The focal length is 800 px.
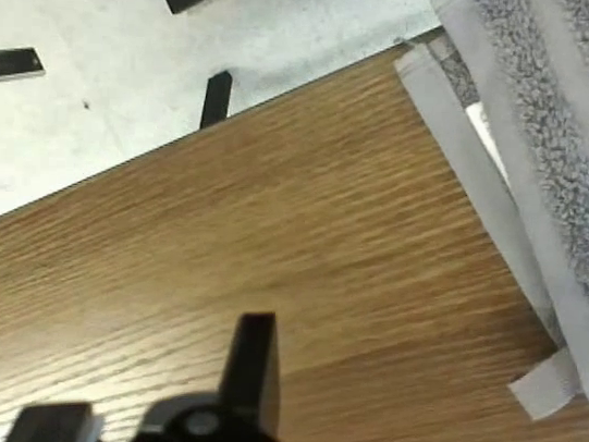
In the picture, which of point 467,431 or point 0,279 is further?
point 0,279

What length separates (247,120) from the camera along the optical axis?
0.315 m

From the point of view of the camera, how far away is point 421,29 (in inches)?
40.33

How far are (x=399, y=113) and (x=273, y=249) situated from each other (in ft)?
0.253

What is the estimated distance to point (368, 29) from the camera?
3.416 ft

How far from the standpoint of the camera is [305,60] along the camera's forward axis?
1077 millimetres

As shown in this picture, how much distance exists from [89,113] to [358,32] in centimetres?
42.0

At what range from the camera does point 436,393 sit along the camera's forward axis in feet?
1.050

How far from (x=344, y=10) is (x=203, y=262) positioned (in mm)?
766

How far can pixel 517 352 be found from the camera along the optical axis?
11.91 inches

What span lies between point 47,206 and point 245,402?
0.850ft

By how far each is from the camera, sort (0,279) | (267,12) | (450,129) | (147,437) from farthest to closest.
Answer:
(267,12)
(0,279)
(450,129)
(147,437)

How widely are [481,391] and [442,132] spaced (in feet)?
0.346

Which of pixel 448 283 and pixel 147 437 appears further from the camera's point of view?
pixel 448 283

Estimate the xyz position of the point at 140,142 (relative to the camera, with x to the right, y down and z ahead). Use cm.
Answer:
(-21.9, -11.3, 118.6)

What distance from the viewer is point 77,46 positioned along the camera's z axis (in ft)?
3.863

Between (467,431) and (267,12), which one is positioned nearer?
(467,431)

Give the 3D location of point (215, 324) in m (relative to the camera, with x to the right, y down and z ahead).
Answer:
(-0.034, 0.045, 0.348)

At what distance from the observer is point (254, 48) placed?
109.5 cm

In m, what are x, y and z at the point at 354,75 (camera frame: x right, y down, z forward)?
(0.022, -0.053, 0.295)

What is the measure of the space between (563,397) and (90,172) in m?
1.018

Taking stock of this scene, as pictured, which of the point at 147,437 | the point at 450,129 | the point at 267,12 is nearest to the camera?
the point at 147,437

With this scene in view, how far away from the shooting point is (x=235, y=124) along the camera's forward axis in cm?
31.7
